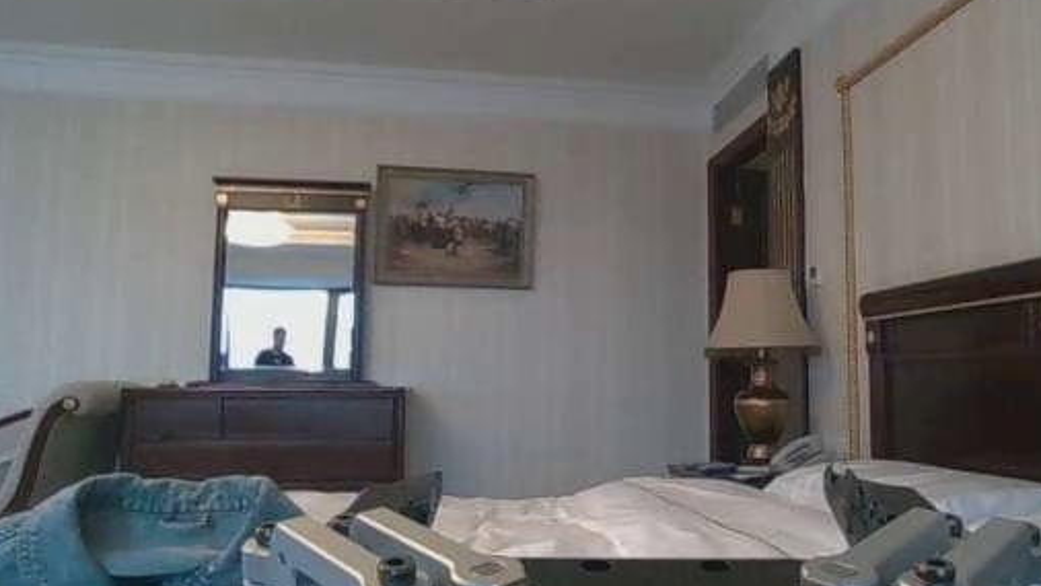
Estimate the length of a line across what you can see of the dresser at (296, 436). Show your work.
Real size ~ 115.5 cm
Edge pixels: (122, 436), (404, 436)
Apparent size = 404 - 122 = 282 px
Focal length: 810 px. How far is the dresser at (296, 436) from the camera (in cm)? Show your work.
Distance = focal length * real size / apparent size = 810 * 115.5 / 282 = 331.8 cm
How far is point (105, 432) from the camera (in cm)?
340.9
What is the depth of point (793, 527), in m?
1.281
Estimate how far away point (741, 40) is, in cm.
377.4
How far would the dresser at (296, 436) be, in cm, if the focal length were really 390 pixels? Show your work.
Distance = focal length * real size / apparent size = 390 * 115.5 / 282 = 159.7 cm
